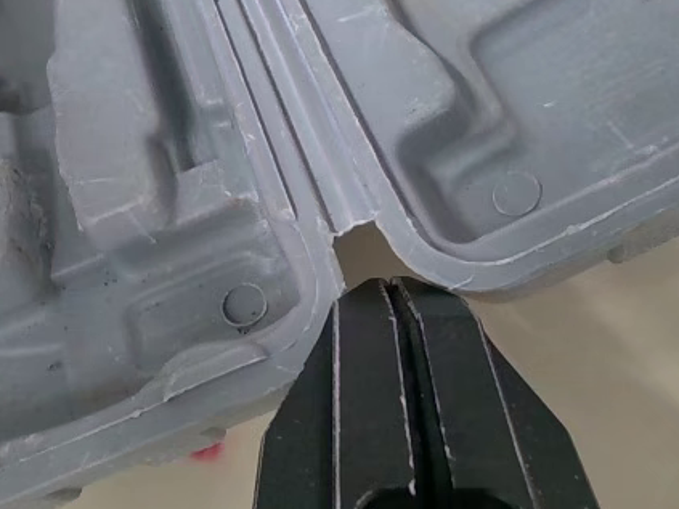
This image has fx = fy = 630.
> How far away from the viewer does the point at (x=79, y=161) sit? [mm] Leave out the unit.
117
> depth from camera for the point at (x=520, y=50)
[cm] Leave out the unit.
11.7
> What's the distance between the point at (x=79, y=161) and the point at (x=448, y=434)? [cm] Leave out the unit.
8.8
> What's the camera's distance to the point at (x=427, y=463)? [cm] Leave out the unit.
6.1
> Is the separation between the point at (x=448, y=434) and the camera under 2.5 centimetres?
no
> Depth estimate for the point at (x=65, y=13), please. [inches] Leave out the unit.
5.3
